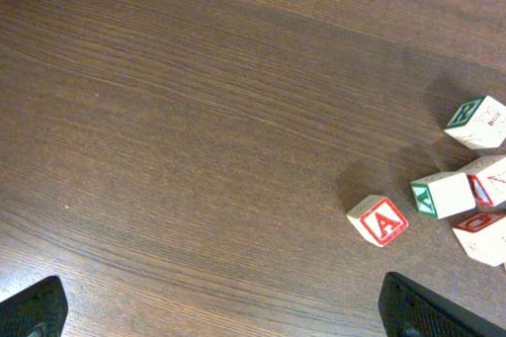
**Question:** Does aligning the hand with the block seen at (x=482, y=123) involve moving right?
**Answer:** Yep.

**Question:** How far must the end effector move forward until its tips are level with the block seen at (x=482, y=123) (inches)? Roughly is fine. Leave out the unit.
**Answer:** 7

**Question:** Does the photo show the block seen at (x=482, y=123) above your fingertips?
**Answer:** Yep.

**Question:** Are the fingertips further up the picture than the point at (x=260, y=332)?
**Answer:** Yep.

